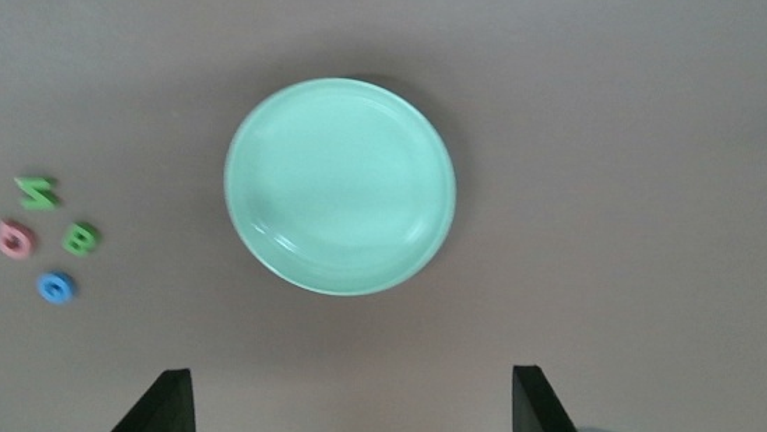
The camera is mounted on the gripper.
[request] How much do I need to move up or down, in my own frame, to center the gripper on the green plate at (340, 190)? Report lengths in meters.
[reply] 0.012 m up
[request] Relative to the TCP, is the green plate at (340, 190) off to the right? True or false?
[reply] false
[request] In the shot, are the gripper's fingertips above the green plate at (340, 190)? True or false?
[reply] false
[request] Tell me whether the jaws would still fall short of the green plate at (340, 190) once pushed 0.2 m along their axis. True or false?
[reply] true
